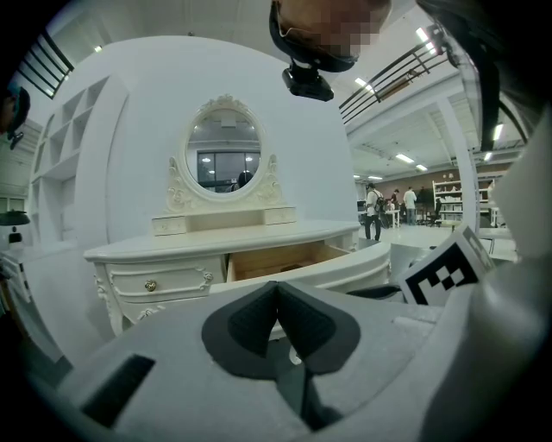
- deeper object, the spot at pixel (323, 168) vs the closed side drawer at (159, 281): spot at pixel (323, 168)
- the spot at pixel (319, 121) distance from viewpoint (cm): 88.3
- the spot at pixel (384, 173) observed depth (cm): 416.1
- nearer item, the spot at pixel (266, 268) vs the spot at pixel (366, 148): spot at pixel (266, 268)
